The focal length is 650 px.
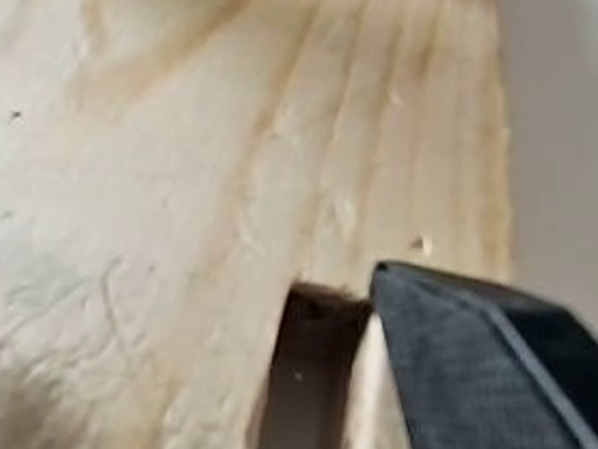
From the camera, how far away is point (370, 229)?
0.393 feet

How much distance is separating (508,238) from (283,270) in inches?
1.48

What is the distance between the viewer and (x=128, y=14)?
0.534 feet

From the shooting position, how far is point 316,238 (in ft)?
0.387

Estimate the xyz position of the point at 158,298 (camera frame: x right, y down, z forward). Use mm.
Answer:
(-23, 12, 107)

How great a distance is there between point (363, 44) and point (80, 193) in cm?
7.6

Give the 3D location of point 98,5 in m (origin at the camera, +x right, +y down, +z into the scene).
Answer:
(-0.051, -0.057, 0.166)

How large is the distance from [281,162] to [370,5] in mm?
63

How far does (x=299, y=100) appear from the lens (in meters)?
0.143

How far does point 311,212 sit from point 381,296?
1.17 inches

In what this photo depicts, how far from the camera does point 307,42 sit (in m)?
0.159

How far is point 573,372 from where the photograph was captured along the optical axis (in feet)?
0.225

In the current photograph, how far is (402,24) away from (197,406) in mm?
111

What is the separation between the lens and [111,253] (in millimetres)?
112

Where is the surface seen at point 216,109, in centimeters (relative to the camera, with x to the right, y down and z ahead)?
(-1.7, -2.5, 14.0)

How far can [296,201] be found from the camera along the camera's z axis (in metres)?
0.124

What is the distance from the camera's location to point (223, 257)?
0.114m

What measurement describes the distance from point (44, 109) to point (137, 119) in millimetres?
22
